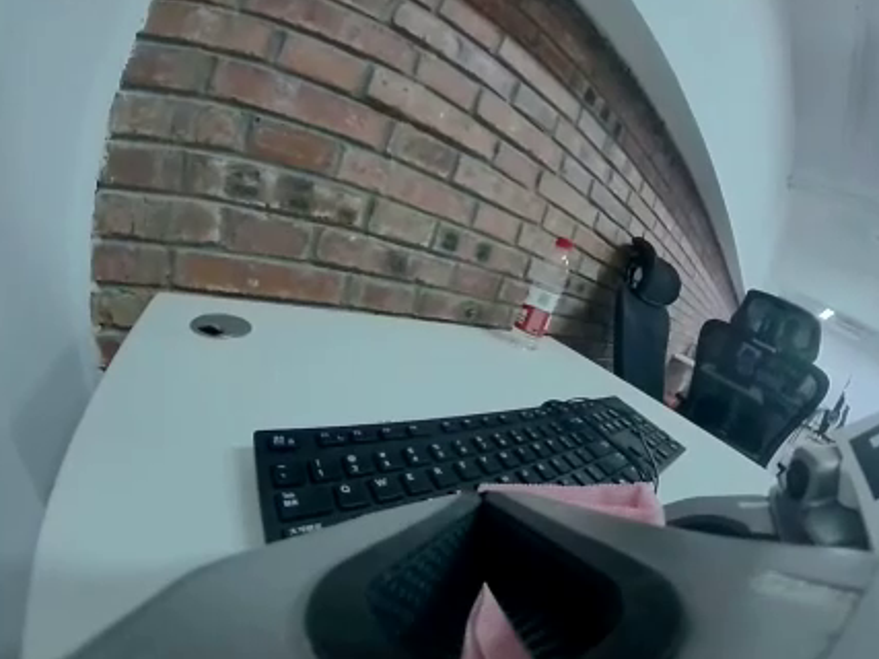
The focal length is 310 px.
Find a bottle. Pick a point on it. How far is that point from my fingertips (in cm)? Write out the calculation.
Where the fingertips would meet: at (495, 488), depth ≈ 11.0 cm
Bottle: at (550, 279), depth ≈ 55.9 cm
Ahead = object depth − fingertip depth = 55.9 − 11.0 = 44.9 cm
Right of the fingertips ≈ 13.2 cm
Down from the fingertips ≈ -17.7 cm
Total distance = √(ahead² + right² + down²) = √(44.9² + 13.2² + (-17.7)²) = 50.0 cm
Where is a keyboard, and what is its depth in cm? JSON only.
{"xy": [322, 476], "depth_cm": 14.5}
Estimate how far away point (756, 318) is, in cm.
89.3
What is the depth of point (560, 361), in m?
0.614
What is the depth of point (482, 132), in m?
0.462
